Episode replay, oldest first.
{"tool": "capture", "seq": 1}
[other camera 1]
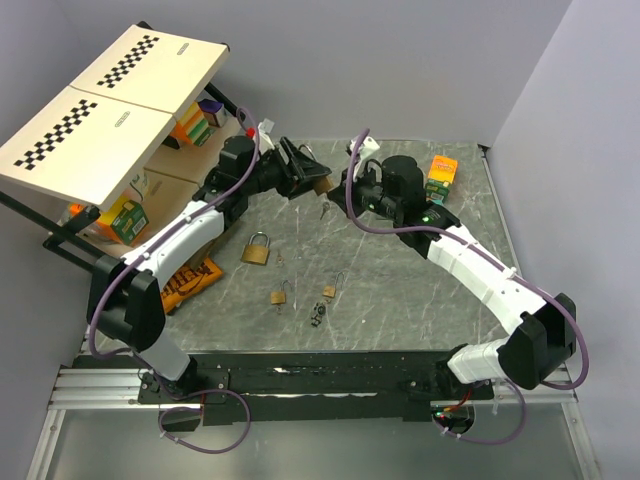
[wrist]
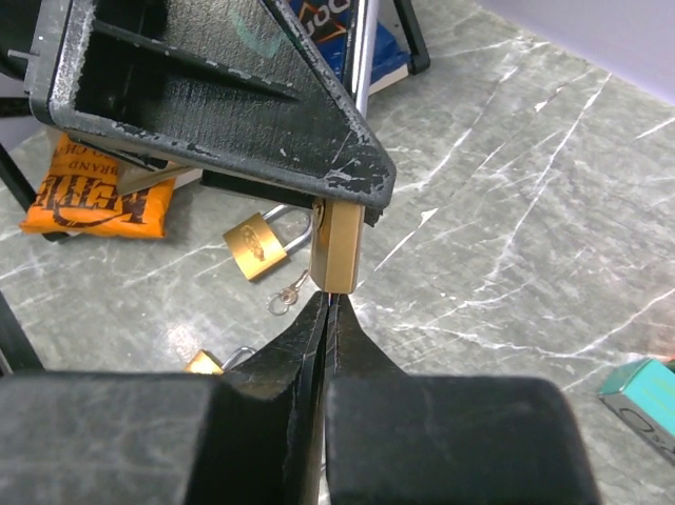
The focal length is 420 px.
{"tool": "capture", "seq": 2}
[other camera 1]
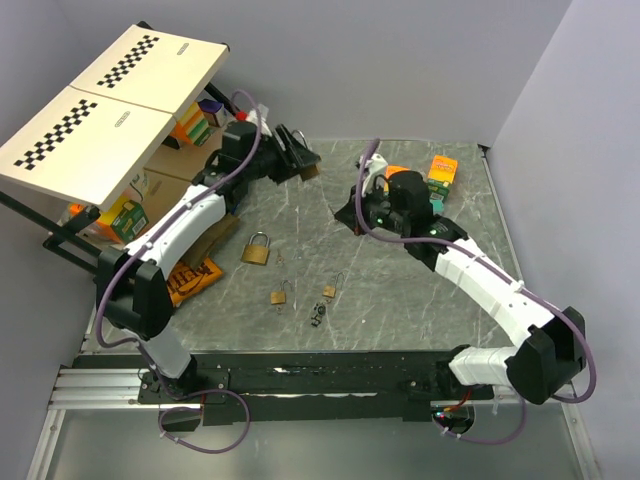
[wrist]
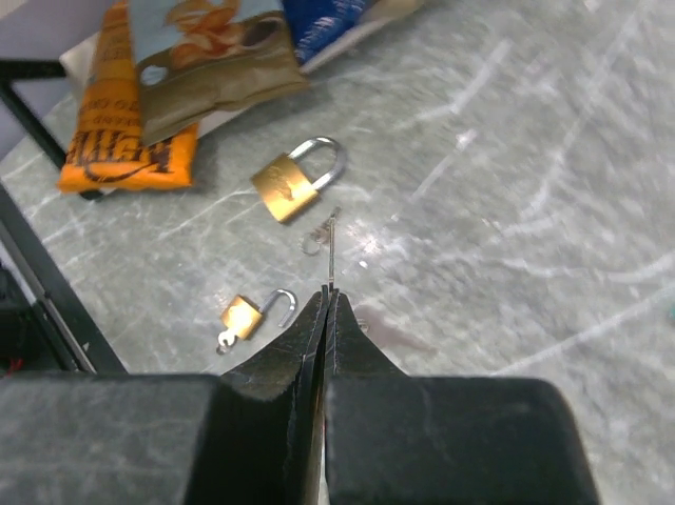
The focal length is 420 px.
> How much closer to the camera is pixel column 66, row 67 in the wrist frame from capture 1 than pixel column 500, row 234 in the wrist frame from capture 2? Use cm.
28.6 cm
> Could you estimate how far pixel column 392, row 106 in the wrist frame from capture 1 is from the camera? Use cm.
51.7 cm
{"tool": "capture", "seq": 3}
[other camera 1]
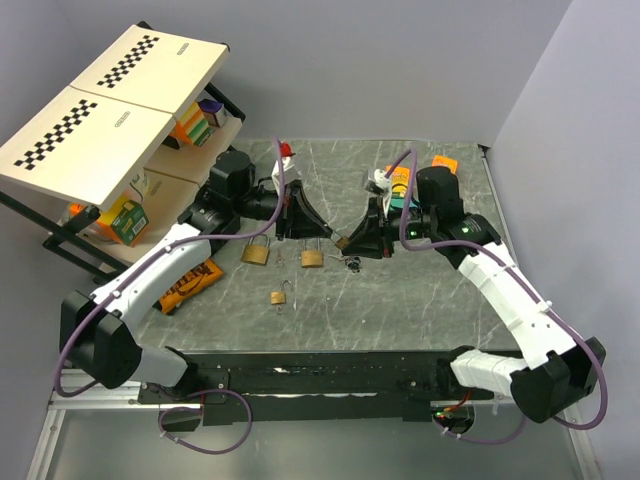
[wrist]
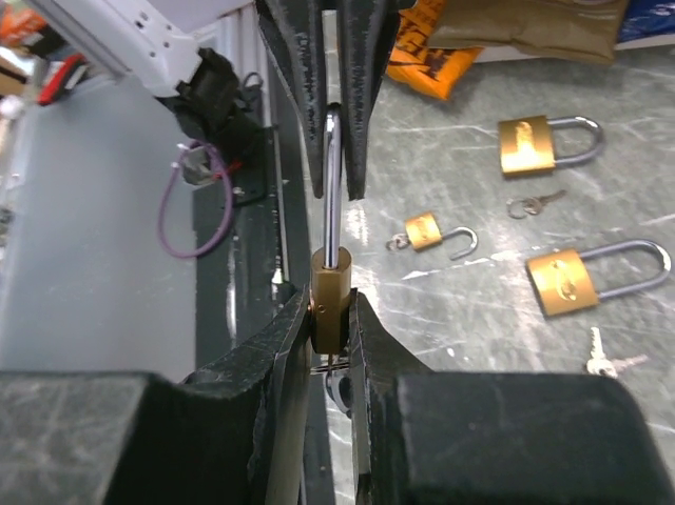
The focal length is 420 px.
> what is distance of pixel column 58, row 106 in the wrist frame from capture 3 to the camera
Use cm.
80.1 cm
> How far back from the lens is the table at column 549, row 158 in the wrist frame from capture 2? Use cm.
38.7 cm
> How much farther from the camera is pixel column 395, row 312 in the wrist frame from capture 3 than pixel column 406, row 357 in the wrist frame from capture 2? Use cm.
6.3 cm
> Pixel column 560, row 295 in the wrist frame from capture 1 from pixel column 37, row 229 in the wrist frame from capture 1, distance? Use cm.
56.7 cm
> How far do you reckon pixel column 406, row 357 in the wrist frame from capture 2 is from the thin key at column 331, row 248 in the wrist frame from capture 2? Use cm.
12.9 cm
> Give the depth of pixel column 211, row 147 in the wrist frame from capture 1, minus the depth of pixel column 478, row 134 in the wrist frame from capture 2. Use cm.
-30.6 cm
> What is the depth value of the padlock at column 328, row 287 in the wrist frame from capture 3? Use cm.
12.0 cm
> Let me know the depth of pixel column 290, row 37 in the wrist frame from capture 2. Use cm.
44.1 cm
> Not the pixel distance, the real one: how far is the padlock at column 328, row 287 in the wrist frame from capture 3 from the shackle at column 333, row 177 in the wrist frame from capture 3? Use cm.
3.1 cm
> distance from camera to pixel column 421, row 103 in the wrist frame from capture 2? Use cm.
43.9 cm
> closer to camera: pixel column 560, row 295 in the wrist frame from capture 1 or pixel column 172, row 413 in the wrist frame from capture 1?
pixel column 172, row 413 in the wrist frame from capture 1
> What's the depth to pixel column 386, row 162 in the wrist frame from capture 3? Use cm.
50.4 cm
